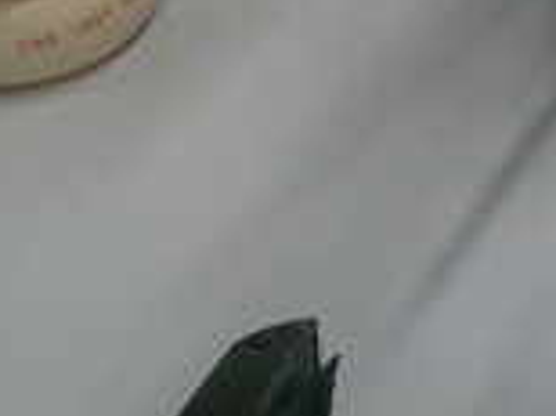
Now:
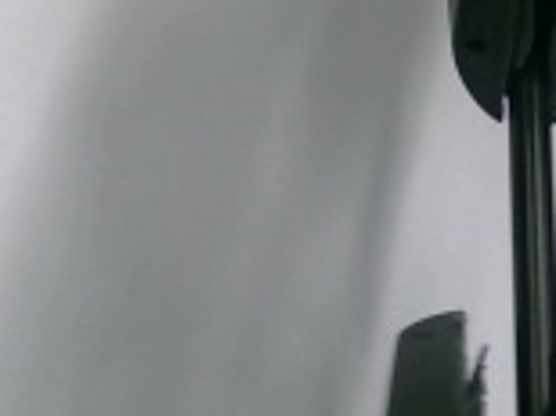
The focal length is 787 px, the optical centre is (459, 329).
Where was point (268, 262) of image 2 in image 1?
[482, 282]
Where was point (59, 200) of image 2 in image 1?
[331, 198]
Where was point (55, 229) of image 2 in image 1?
[323, 218]
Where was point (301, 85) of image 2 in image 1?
[536, 164]
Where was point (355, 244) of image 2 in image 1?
[555, 287]
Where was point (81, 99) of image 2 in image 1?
[366, 134]
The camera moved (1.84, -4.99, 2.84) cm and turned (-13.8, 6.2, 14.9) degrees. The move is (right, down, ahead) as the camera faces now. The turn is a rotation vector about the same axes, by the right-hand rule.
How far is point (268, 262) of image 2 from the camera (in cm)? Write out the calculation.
Same point in image 1: (482, 282)
Lens distortion: small
Without the rotation = (482, 282) rotated by (13.8, -6.2, -14.9) degrees = (357, 93)
Disparity in y = 93 - 262 = -169 px
Pixels from centre = 93 - 329 = -236 px
Depth = (focal length * move down - pixels from centre * move ahead) / disparity = (787 * (-4.99) - (-236) * 2.84) / (-169) = (-3927.13 - (-670.24)) / (-169) = -3256.89 / (-169) = 19.3 cm
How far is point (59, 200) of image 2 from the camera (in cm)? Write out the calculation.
Same point in image 1: (331, 198)
Lens distortion: small
Without the rotation = (331, 198) rotated by (13.8, -6.2, -14.9) degrees = (171, 41)
Disparity in y = 41 - 200 = -159 px
Pixels from centre = 41 - 329 = -288 px
Depth = (focal length * move down - pixels from centre * move ahead) / disparity = (787 * (-4.99) - (-288) * 2.84) / (-159) = (-3927.13 - (-817.92)) / (-159) = -3109.21 / (-159) = 19.6 cm
